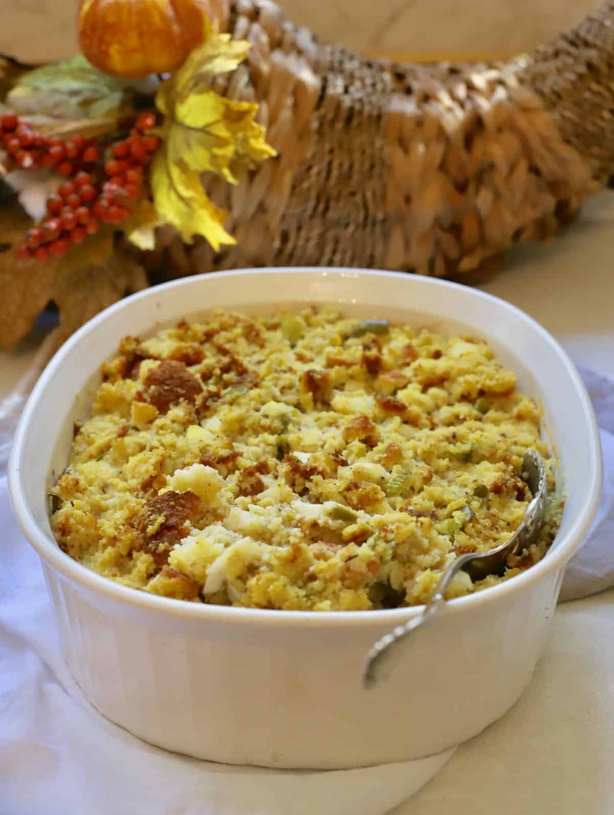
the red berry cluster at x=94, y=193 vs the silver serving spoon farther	The red berry cluster
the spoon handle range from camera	0.50 m
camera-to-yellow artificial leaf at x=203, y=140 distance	0.80 m
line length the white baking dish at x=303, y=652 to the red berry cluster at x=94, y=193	0.37 m
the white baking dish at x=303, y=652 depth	0.52 m
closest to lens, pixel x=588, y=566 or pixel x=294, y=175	Pixel x=588, y=566
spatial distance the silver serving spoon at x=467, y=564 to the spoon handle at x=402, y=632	0.07 m
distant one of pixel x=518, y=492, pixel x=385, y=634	Pixel x=518, y=492
